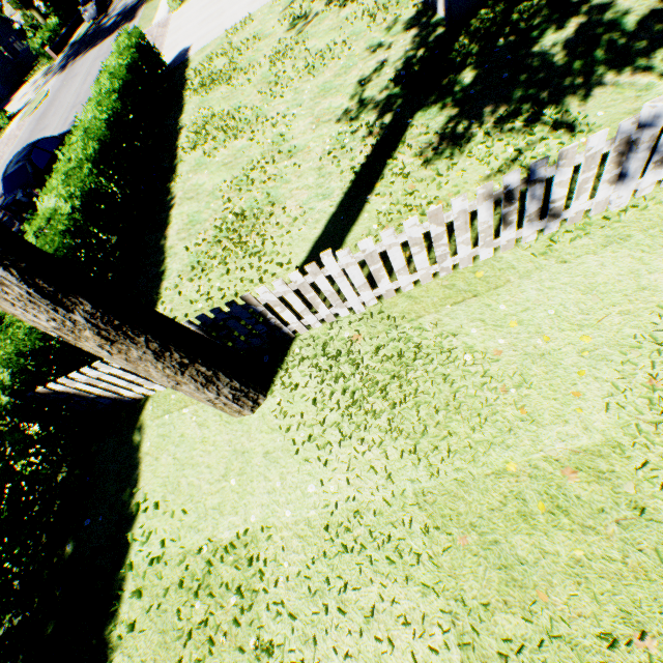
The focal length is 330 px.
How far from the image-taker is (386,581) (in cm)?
336

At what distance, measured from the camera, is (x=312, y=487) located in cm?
404

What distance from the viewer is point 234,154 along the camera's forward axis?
8.89 metres

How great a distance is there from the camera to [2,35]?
128 ft

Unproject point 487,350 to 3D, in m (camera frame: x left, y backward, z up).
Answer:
(-1.88, -4.00, -0.23)

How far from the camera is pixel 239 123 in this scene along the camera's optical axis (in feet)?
31.7

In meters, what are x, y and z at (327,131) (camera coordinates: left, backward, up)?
(0.08, -7.62, 4.61)

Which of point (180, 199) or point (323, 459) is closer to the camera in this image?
point (323, 459)

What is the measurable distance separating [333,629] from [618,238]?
5417 mm

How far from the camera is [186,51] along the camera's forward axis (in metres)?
15.5

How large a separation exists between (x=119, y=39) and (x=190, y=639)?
1960 cm

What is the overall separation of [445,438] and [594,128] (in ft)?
16.4

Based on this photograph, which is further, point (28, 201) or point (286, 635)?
point (28, 201)

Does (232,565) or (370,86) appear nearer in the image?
(232,565)

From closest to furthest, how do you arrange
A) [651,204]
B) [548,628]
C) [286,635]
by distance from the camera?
[548,628], [286,635], [651,204]

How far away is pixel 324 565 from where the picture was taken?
144 inches

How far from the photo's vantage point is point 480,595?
3.04 m

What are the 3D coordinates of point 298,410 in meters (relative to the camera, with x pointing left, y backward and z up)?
(0.46, -4.64, -1.11)

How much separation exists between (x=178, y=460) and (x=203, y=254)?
14.0 ft

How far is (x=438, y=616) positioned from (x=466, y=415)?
1.91 metres

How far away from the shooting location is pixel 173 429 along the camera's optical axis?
17.6 ft

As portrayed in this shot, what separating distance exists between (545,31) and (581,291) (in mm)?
5768

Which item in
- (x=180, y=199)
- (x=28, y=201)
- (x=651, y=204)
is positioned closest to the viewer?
(x=651, y=204)
